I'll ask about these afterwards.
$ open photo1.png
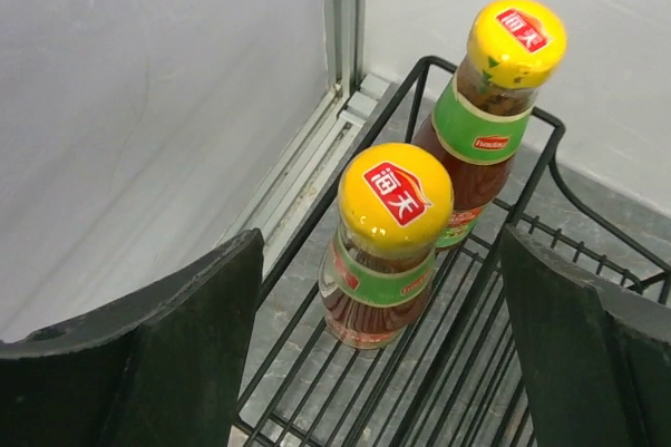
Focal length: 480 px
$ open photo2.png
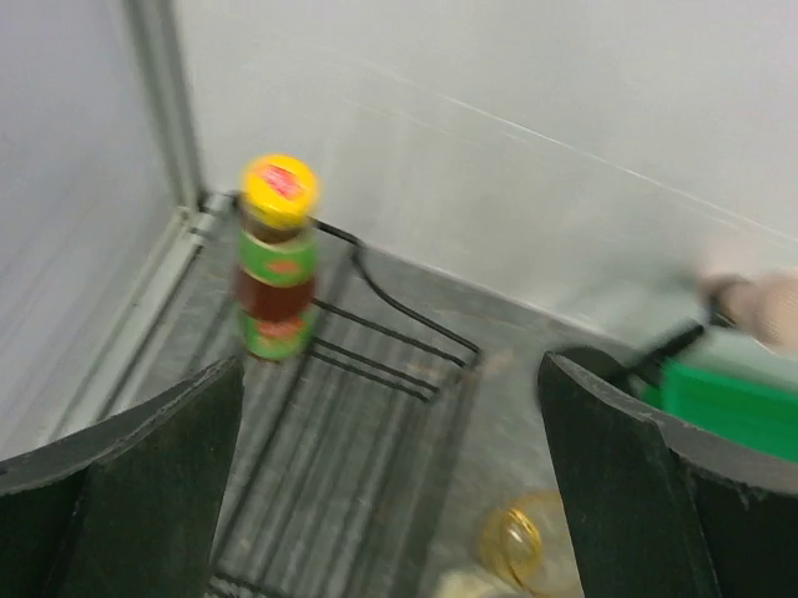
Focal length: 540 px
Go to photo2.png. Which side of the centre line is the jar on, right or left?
left
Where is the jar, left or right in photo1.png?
right
